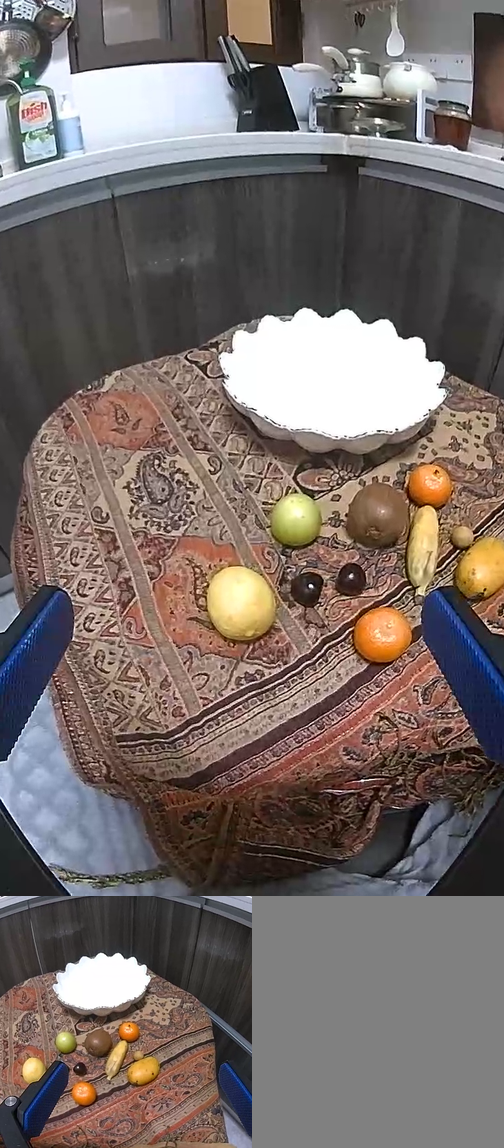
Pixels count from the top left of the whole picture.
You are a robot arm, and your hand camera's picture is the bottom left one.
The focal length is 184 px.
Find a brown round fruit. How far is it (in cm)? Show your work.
Pixel: (98, 1042)
Edges: (90, 1054), (107, 1031)
Apparent span = √((107 - 90)² + (1054 - 1031)²) = 29 px
Physical span ≈ 6.2 cm
Depth = focal length · physical span / apparent span = 184 · 6.2 / 29 = 39.3 cm
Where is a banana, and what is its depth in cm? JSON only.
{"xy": [115, 1059], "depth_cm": 36.3}
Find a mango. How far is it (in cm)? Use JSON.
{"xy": [143, 1070], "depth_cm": 33.9}
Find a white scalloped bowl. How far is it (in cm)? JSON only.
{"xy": [101, 989], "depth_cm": 57.0}
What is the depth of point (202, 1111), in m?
0.28
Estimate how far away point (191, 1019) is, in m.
0.49
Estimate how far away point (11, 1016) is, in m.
0.46
